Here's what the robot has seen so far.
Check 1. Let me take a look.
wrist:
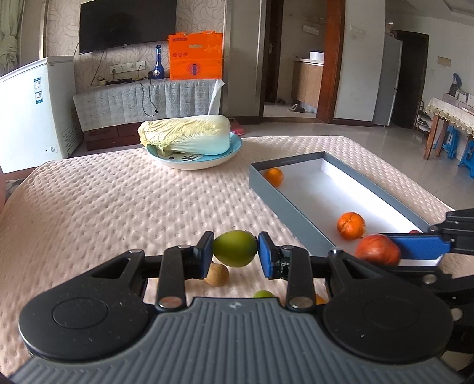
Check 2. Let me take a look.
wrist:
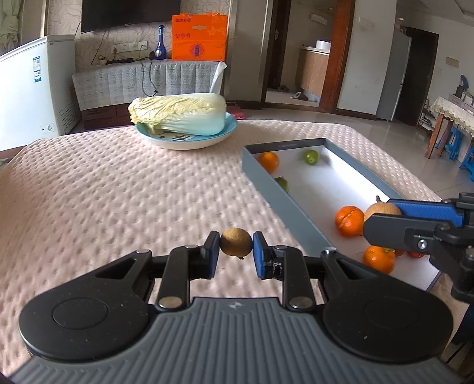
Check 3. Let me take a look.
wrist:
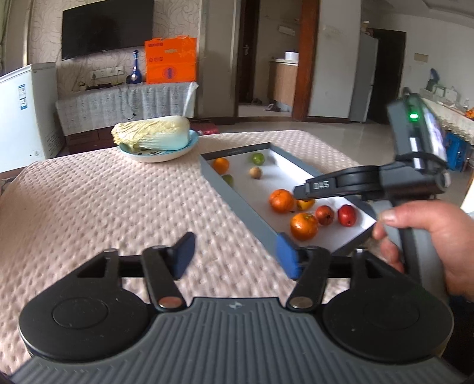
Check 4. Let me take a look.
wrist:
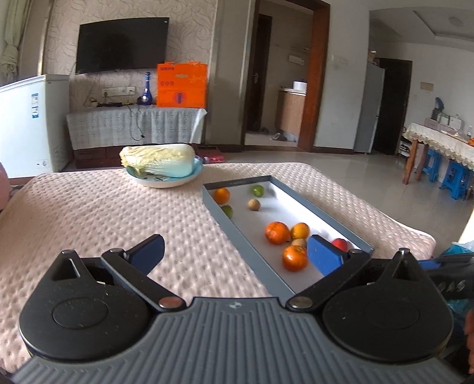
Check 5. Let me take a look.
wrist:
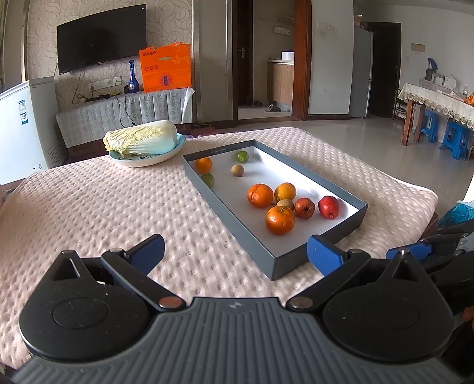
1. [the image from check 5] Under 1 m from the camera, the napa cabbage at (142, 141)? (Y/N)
Y
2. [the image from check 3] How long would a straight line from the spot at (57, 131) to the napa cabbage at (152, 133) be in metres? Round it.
1.7
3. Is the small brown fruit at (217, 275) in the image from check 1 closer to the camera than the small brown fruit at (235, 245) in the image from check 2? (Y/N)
N
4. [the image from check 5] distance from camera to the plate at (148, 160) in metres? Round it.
0.5
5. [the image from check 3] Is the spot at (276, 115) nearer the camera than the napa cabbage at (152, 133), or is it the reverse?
napa cabbage at (152, 133)
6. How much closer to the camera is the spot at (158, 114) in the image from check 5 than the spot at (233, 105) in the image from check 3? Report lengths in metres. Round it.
0.6
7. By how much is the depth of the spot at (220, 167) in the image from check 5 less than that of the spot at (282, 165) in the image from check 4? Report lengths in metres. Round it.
0.3
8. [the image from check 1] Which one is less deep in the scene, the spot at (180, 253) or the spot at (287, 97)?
spot at (180, 253)
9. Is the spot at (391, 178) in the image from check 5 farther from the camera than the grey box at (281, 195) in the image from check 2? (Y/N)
Y
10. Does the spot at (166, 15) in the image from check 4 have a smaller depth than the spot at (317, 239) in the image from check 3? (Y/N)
N
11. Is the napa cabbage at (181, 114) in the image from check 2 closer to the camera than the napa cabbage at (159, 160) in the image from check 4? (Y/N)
Y
